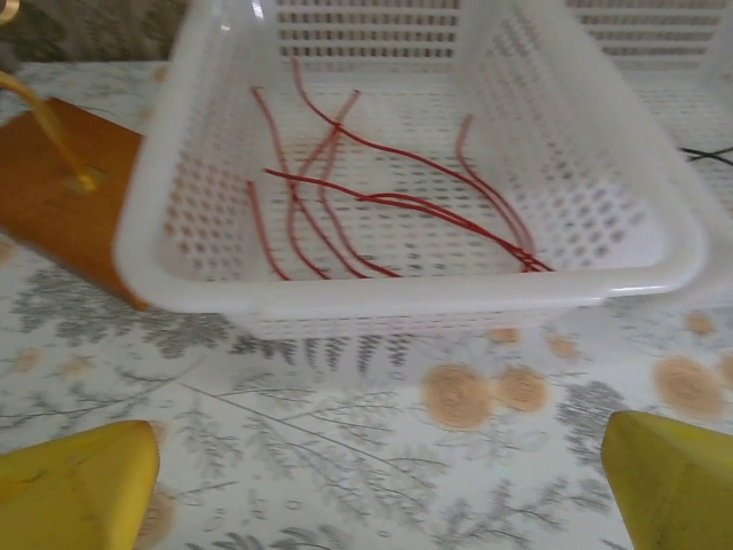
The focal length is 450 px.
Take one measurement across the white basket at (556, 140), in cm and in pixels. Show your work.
Actual size ≈ 26.3 cm
Opposite edges: (136, 169), (661, 169)
Size in pixels = 661 − 136 = 525 px
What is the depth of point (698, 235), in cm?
20.5
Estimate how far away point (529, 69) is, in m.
0.339
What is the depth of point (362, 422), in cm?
25.2
